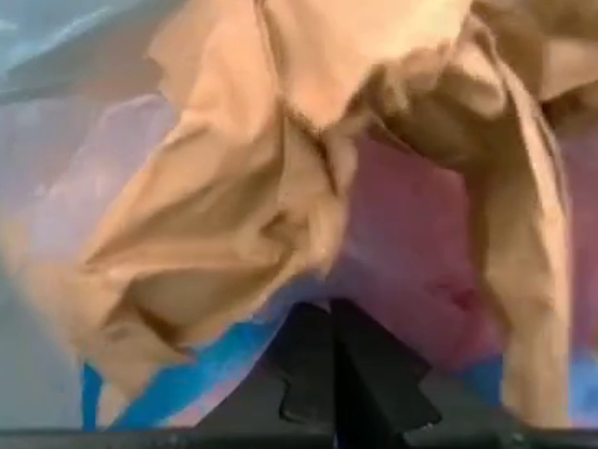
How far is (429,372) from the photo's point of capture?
0.072 metres

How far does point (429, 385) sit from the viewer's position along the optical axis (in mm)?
68

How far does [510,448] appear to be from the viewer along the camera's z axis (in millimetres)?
38

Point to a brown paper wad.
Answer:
(230, 242)

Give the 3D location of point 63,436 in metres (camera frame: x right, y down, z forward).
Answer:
(-0.015, 0.014, 0.033)

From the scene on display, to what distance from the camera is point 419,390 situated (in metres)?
0.067

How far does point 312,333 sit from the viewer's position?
0.086 m

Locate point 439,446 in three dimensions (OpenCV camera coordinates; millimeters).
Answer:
(14, 22, 52)

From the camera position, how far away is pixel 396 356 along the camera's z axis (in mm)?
77

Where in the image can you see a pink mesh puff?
(411, 254)

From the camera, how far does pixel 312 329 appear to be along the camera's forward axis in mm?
88

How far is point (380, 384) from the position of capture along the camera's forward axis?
7.0cm
